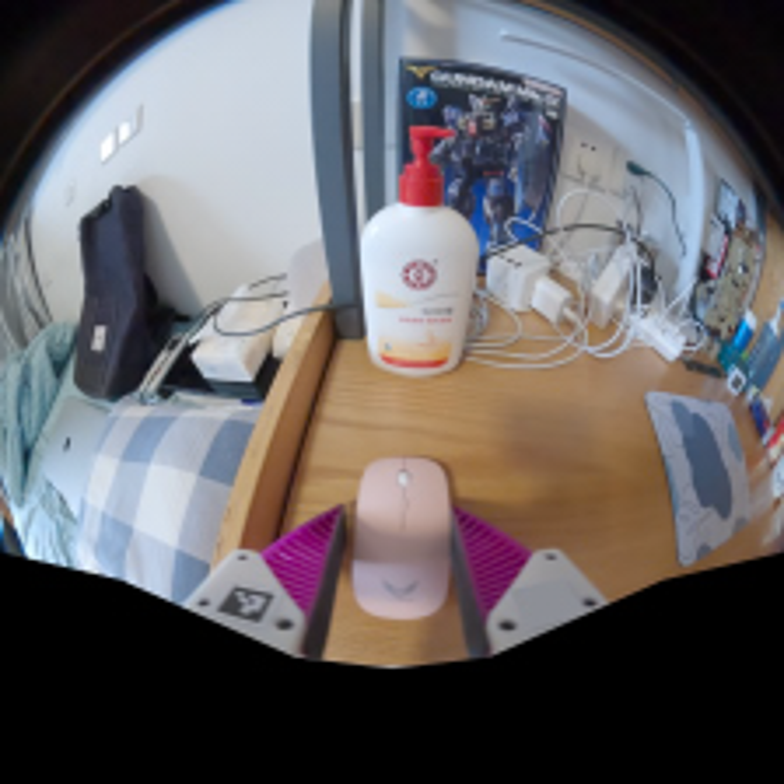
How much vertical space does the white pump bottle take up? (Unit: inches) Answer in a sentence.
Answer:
As it sits, the white pump bottle is 8 inches tall.
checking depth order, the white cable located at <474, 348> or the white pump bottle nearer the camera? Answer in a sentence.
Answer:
In the depth comparison of the white cable located at <474, 348> and the white pump bottle, the closer one is the white pump bottle.
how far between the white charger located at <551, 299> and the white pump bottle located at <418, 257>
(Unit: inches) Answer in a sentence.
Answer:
Measured point to point, the white charger located at <551, 299> and the white pump bottle located at <418, 257> are 8 inches apart.
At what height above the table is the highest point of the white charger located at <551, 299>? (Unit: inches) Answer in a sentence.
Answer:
The top of the white charger located at <551, 299> is 2 inches above the table.
